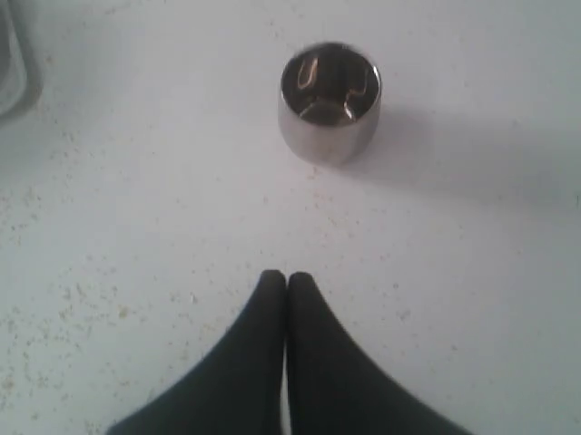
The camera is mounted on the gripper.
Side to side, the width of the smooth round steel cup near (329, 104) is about 6.5 cm.
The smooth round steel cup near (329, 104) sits 35.0 cm from the camera.
